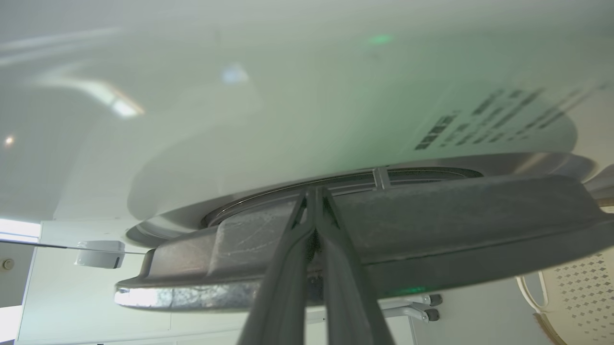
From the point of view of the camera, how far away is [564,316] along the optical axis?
1.084ft

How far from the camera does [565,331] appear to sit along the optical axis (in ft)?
1.07

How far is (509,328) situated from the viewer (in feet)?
1.75
